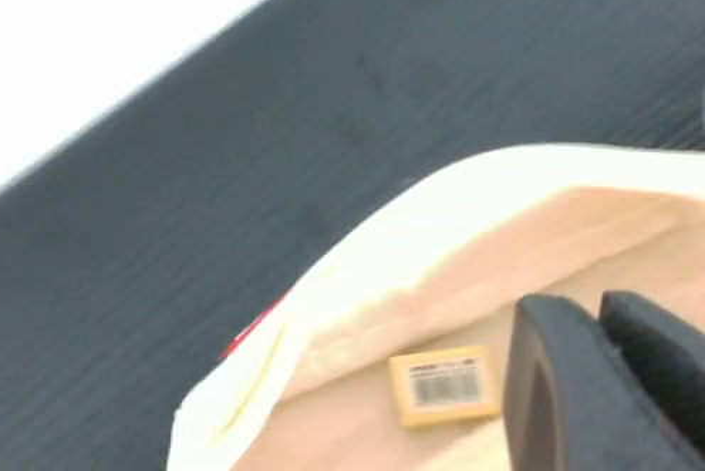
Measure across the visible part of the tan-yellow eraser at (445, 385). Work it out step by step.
True span ≈ 2.2 cm
Edges: (440, 350), (451, 422)
Span in pixels = sqrt((451 - 440)^2 + (422 - 350)^2) = 73 px
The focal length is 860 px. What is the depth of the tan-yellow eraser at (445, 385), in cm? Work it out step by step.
Depth = focal length * true span / span in pixels = 860 * 2.2 / 73 = 25.9 cm
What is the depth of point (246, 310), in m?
0.317
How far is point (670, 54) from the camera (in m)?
0.326
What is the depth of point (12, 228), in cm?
34.1
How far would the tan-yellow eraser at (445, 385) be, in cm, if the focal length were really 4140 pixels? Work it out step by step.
Depth = focal length * true span / span in pixels = 4140 * 2.2 / 73 = 124.8 cm
